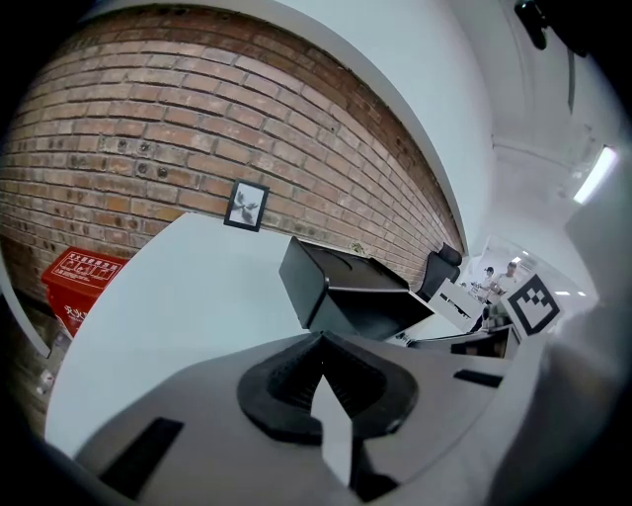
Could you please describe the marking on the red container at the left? It has white writing and lines on its red surface.
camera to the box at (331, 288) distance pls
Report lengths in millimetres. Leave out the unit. 173
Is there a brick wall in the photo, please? Yes, there is.
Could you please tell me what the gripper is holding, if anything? The gripper does not appear to be holding anything.
